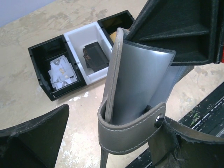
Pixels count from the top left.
the bin tray at (78, 35) along-axis offset from the jaw tips = 36cm
the bin tray at (78, 35) side relative to gripper (left/right) = left
fingertip-to-grey card holder at (137, 80) lateral offset = right 3cm
